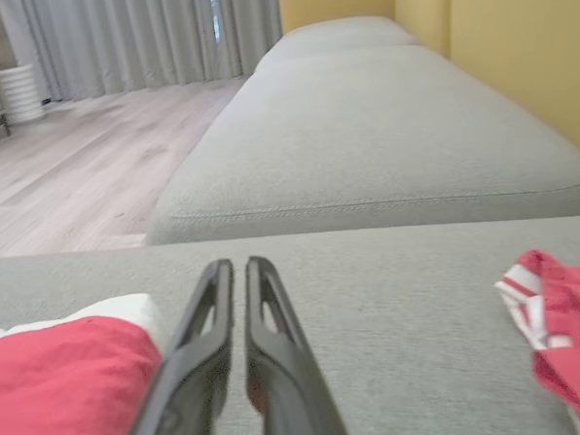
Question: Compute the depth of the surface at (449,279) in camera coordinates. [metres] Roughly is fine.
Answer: 0.32 metres

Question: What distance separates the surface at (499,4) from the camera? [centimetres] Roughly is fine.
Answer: 102 centimetres

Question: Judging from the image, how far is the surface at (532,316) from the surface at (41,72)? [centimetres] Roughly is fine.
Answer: 421 centimetres

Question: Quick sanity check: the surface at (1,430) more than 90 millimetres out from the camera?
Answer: Yes

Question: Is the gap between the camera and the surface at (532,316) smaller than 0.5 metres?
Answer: Yes

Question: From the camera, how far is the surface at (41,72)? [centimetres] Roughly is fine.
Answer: 368 centimetres

